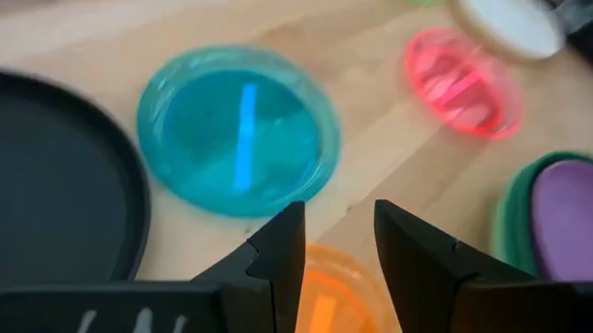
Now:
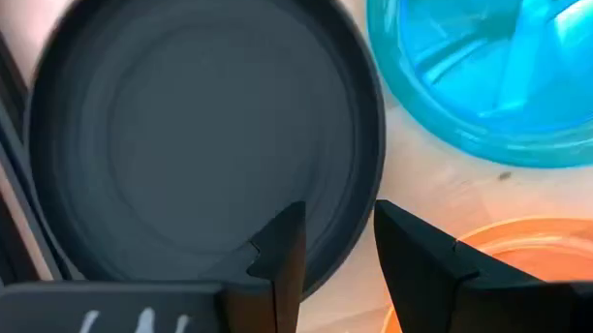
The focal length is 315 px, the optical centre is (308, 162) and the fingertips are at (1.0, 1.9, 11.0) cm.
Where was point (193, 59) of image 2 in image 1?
out of view
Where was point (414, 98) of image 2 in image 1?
[183, 184]
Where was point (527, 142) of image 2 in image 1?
[258, 203]
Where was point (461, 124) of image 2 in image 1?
[216, 198]
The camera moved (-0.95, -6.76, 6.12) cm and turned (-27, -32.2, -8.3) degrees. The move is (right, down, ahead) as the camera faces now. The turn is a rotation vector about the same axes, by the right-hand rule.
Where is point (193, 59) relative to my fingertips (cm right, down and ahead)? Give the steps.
Same point in image 1: out of view, so can't triangulate
Depth ≈ 18.4 cm
Right of the camera = (x − centre x) × depth ÷ focal length = (193 − 308) × 18.4 ÷ 315 = -6.7 cm
Down from the camera = (y − centre y) × depth ÷ focal length = (59 − 162) × 18.4 ÷ 315 = -6.0 cm
From the fingertips = (right, down, depth) − fingertips = (-6.7, -6.0, 18.4) − (1.0, 1.9, 11.0) = (-7.7, -7.9, 7.4) cm
Between the fingers? no
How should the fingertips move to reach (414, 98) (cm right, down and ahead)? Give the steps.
Same point in image 1: (183, 184)
Lens distortion: small
Corrected for the turn = (183, 184) rotated by (27, 32.2, 8.3) degrees = (377, 22)
Parallax in y = 22 − 98 = -76 px
Pixels from centre = 22 − 162 = -140 px
Depth = (focal length × move down − pixels from centre × move ahead) ÷ parallax = (315 × (-6.76) − (-140) × 6.12) ÷ (-76) = (-2129.4 − (-856.8)) ÷ (-76) = -1272.6 ÷ (-76) = 16.7 cm
Right of the camera = (x − centre x) × depth ÷ focal length = (414 − 308) × 16.7 ÷ 315 = 5.6 cm
Down from the camera = (y − centre y) × depth ÷ focal length = (98 − 162) × 16.7 ÷ 315 = -3.4 cm
From the fingertips = (right, down, depth) − fingertips = (5.6, -3.4, 16.7) − (1.0, 1.9, 11.0) = (4.6, -5.3, 5.7) cm
Between the fingers? no
